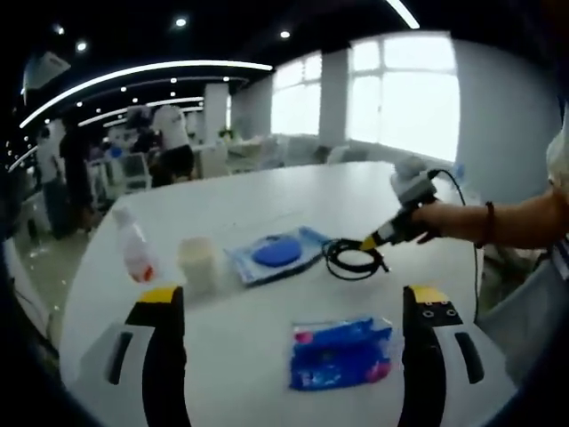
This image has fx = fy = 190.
How far into the scene is the pale cup at pixel (197, 262), counting from the camera in millimeters? Tell me briefly. Maybe 246 millimetres.
When you look at this photo, can you tell me which of the two, the blue lid at pixel (276, 253) or the small bottle at pixel (135, 249), is positioned farther away from the camera that took it? Tell me briefly. The blue lid is more distant.
Range to the blue-and-pink packet at pixel (342, 351) in millimeters? Tell me briefly. That's 180 millimetres.
Find the depth of the spot at pixel (190, 340). [millimeters] Tell me briefly. Approximately 188 millimetres.
Please compute the straight-line distance between the pale cup at pixel (197, 262) and the blue-and-pink packet at pixel (342, 351). [millimeters] Tell me briefly. ~234 millimetres
Give the depth of the spot at pixel (250, 110) relative to the camera. [millimeters] Tell me briefly. Approximately 5112 millimetres.
